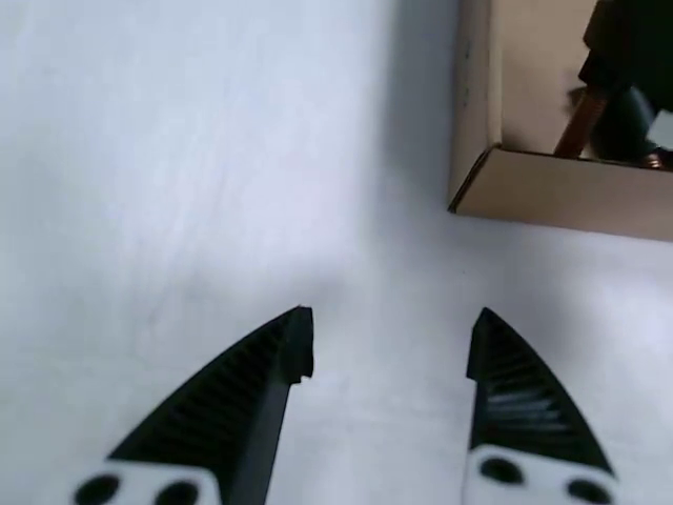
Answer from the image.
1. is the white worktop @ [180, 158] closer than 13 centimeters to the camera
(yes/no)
no
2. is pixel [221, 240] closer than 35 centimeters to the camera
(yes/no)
yes
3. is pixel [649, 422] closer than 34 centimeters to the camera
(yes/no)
yes
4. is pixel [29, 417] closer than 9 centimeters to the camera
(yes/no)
no
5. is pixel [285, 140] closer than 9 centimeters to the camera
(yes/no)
no
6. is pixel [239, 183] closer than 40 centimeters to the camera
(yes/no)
yes
